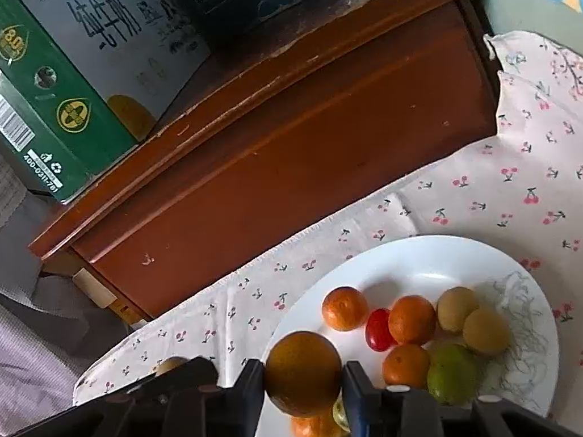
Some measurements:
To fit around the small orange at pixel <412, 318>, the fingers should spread 2.9 cm.
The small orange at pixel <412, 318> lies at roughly 24.3 cm from the camera.
